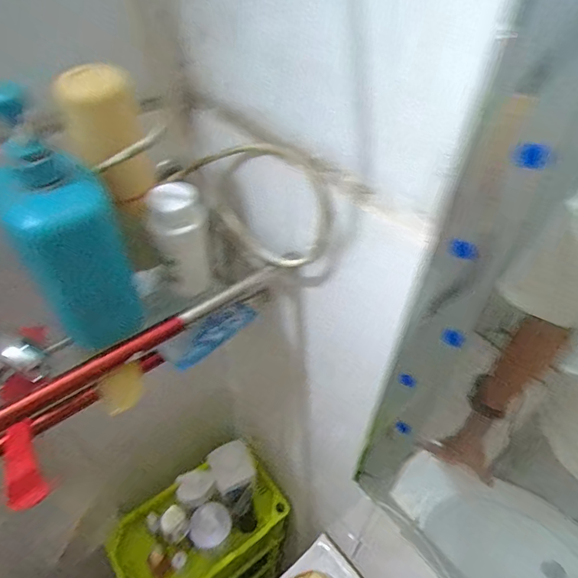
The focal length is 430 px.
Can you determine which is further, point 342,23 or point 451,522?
point 451,522

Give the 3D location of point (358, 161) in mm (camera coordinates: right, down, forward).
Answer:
(56, -104, 351)

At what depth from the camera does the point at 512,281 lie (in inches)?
29.50

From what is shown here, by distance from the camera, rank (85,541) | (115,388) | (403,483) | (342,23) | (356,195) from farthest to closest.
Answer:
1. (403,483)
2. (85,541)
3. (115,388)
4. (356,195)
5. (342,23)

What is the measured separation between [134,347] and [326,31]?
303 mm

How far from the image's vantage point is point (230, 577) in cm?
101.7

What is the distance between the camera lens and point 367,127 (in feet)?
1.091

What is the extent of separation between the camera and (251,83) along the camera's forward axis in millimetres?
406

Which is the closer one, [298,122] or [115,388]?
[298,122]

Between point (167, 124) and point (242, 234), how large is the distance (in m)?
0.156

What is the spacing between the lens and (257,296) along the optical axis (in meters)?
0.554

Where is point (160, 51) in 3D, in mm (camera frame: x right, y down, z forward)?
(-133, -246, 446)

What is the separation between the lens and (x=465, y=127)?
0.254 meters

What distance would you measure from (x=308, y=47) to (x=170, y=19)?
19.5 centimetres

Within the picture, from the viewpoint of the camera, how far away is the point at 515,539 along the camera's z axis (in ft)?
2.875

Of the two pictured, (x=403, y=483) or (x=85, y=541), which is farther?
(x=403, y=483)

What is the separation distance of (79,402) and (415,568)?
0.677 m

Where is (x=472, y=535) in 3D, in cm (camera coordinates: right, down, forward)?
(38.2, 51.4, 89.8)

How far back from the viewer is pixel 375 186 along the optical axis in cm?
34.2

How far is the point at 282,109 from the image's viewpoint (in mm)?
392

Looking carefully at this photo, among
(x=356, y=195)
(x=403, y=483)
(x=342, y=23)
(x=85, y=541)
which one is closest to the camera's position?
(x=342, y=23)

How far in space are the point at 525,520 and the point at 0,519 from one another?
94.7cm

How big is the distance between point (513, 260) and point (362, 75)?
529mm
